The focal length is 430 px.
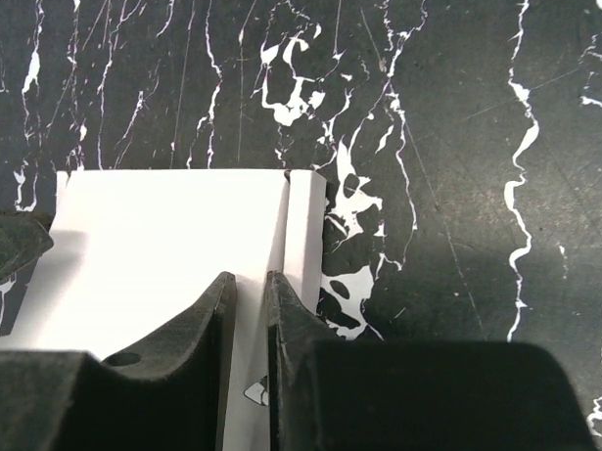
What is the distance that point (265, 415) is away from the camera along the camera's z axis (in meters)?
0.142

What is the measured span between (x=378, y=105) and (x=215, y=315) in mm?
115

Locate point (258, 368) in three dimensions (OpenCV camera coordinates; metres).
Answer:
(-0.015, 0.049, 0.145)

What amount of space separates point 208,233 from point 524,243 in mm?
114

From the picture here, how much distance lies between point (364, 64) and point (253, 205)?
0.251 feet

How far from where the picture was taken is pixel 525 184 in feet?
0.503

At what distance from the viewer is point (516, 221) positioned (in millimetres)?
154

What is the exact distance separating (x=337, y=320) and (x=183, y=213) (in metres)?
0.077

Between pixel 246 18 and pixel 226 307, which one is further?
pixel 246 18

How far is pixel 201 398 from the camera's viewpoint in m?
0.071

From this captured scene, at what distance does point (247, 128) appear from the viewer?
19.9cm

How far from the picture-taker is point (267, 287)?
14.3cm

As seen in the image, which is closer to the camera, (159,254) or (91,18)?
(159,254)

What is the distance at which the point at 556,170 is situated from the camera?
0.150 m

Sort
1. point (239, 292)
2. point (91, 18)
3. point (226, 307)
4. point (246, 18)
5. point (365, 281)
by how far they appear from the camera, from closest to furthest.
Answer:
point (226, 307) < point (239, 292) < point (365, 281) < point (246, 18) < point (91, 18)

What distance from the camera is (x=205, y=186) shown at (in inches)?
6.73

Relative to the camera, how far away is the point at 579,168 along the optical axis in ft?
0.484

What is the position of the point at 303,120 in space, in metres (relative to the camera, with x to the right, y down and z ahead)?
(0.001, -0.046, 0.188)

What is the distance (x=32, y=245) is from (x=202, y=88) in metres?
0.109

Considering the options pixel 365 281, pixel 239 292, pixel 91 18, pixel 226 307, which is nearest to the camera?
pixel 226 307

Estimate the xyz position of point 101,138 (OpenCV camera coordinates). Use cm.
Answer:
(-11.4, -5.0, 23.6)

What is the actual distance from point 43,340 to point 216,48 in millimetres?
157

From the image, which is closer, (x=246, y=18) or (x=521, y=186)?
(x=521, y=186)
